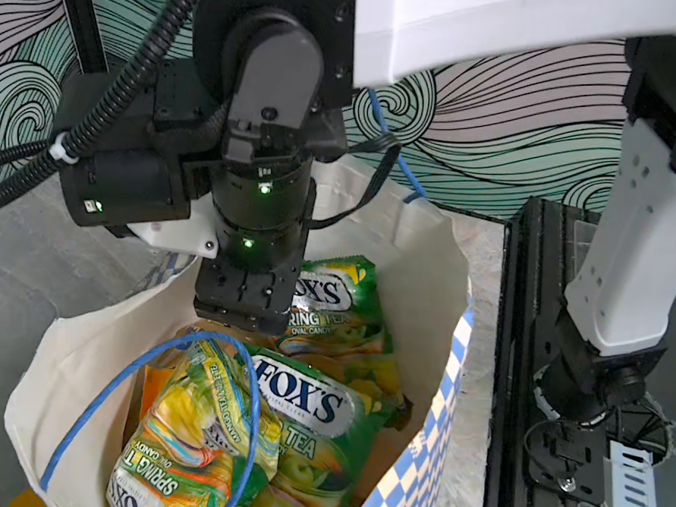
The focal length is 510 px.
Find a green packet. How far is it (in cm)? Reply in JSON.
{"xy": [337, 320], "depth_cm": 43.5}
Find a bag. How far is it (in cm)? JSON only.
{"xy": [43, 409], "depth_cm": 29.5}
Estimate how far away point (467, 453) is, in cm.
52.0
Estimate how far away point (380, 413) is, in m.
0.348
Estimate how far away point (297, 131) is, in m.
0.220
